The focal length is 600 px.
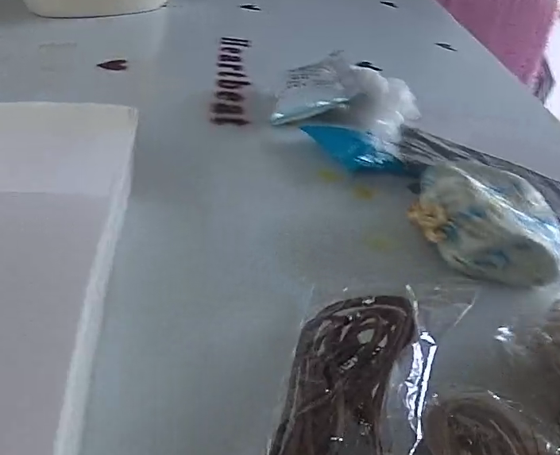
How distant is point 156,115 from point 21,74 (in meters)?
0.147

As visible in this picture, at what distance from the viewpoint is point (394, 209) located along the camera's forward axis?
0.348m

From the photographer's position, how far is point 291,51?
0.577 meters

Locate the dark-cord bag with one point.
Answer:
(339, 397)

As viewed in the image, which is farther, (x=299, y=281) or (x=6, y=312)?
(x=299, y=281)

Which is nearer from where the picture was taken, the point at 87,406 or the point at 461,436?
the point at 461,436

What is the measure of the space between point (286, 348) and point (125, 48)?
38.6cm

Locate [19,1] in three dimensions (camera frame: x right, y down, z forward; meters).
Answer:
(-0.323, -0.287, 0.640)

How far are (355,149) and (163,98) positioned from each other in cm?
15.6

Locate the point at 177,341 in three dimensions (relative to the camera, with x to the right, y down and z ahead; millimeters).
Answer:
(-42, 44, 234)

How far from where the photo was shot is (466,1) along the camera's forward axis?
1.726m

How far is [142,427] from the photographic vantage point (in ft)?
0.645

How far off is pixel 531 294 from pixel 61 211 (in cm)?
25.2

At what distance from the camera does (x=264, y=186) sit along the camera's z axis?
13.57 inches

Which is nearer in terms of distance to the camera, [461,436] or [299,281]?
[461,436]

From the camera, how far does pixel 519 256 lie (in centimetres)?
29.2

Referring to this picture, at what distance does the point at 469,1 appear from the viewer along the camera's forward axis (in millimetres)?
1725

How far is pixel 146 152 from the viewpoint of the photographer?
1.181 ft
